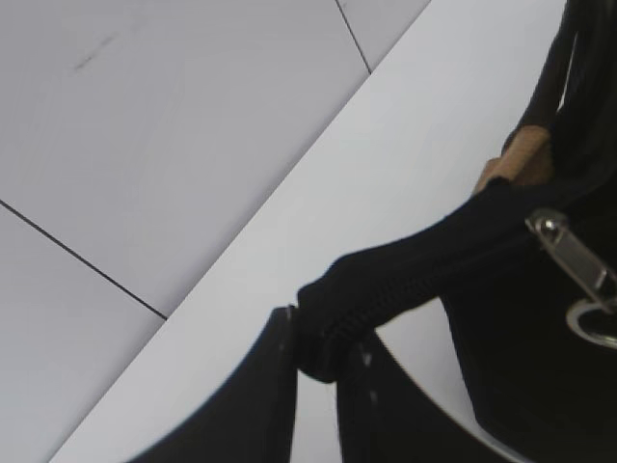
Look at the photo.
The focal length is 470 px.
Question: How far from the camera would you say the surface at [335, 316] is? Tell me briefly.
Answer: Its depth is about 0.095 meters.

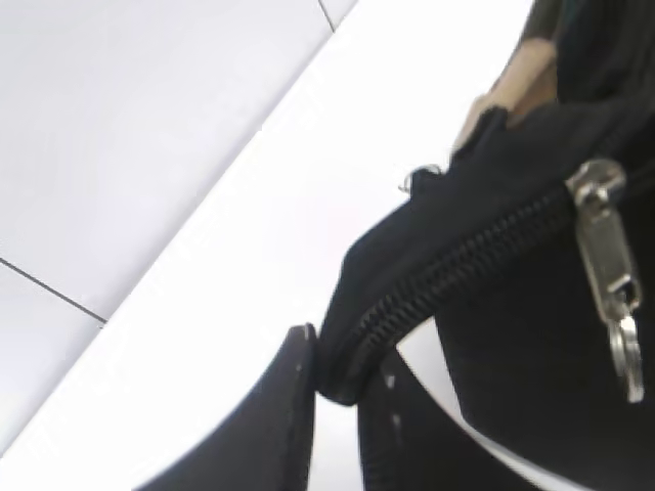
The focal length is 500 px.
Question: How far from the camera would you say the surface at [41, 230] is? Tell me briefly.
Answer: Its depth is about 0.338 meters.

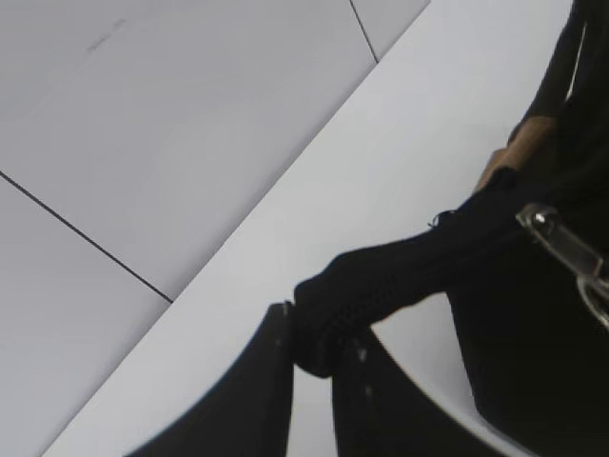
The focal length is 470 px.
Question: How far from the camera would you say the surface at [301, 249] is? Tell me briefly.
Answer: Its depth is about 0.422 meters.

